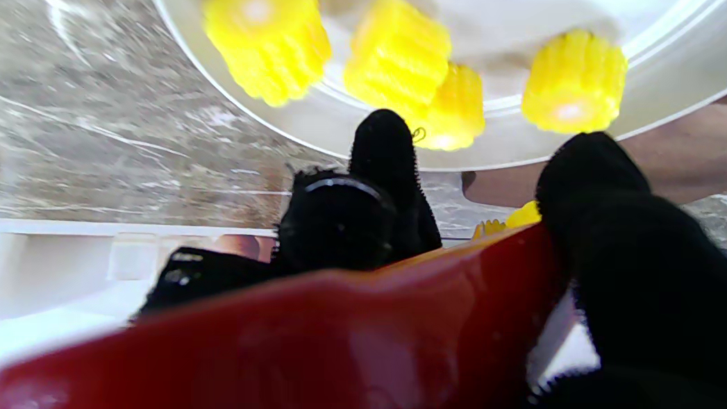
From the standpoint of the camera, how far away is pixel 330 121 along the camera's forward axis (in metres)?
0.235

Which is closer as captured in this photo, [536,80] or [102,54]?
[536,80]

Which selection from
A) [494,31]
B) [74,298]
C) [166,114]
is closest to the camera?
[494,31]

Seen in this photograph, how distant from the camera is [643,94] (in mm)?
201

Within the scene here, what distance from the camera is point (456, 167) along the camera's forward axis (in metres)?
0.264

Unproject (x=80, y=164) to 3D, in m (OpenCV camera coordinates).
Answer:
(-0.266, -0.038, 0.367)

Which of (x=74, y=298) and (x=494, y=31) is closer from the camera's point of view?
(x=494, y=31)

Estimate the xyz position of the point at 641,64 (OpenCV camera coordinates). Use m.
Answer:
(0.146, -0.073, 0.191)

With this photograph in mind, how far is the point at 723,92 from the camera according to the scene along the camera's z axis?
17.2 centimetres

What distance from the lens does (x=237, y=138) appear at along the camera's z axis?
1.003ft

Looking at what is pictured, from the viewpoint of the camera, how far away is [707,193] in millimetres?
364

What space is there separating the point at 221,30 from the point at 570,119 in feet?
0.540

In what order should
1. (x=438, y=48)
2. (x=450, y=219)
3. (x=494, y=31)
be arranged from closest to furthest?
(x=438, y=48) < (x=494, y=31) < (x=450, y=219)

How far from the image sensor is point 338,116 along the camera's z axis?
23.7cm

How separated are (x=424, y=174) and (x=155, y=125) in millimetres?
231

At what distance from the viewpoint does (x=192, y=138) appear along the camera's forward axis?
1.014ft

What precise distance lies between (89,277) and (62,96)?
0.479m

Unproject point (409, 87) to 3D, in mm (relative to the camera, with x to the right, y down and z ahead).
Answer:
(20, -49, 159)

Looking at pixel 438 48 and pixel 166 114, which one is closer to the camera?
pixel 438 48

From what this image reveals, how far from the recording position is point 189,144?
12.60 inches

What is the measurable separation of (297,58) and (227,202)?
34.6 centimetres

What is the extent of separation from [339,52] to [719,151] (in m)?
0.300

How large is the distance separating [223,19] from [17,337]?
0.708m
